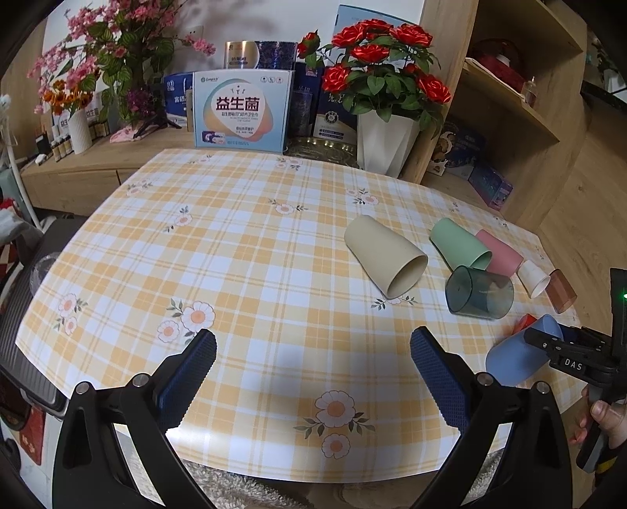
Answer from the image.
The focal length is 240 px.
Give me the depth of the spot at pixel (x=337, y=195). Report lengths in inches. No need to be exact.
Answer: ~18 inches
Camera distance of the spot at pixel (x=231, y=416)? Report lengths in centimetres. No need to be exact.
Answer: ~18 centimetres
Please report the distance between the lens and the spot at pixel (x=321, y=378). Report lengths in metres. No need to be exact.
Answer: ~0.22 metres
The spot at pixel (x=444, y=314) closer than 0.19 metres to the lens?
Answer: no
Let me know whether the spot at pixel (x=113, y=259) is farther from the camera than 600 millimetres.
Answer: no
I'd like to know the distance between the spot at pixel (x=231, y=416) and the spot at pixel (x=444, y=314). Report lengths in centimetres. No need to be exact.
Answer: ~29 centimetres
